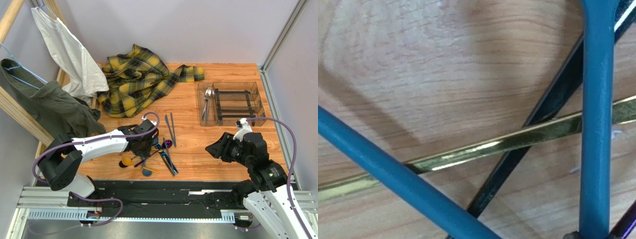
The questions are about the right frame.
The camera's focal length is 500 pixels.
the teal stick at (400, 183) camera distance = 0.144 metres
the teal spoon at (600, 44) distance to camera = 0.124 metres
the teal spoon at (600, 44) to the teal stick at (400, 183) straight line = 0.066 metres
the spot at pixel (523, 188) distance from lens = 0.158 metres
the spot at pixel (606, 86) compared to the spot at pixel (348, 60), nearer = the spot at pixel (606, 86)
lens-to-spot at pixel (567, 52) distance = 0.141 metres
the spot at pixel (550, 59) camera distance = 0.142 metres
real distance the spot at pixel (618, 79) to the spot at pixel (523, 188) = 0.045 metres
